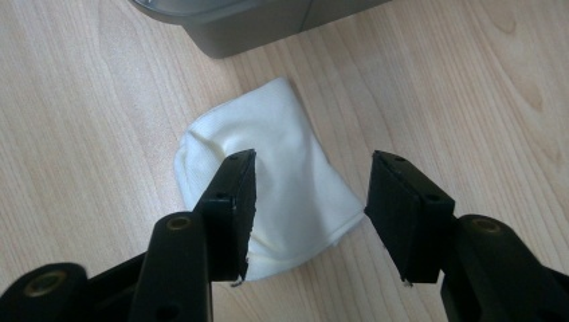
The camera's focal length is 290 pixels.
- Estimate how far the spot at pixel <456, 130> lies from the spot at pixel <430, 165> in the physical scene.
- 2.7cm.
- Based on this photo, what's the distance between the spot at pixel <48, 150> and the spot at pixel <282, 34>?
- 14.4cm.
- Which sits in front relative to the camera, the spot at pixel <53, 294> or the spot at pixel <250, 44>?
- The spot at pixel <53, 294>.
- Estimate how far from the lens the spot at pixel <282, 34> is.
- 15.9cm.
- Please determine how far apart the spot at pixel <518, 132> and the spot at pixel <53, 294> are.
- 23.0cm.
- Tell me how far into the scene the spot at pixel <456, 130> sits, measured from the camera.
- 17.6cm.
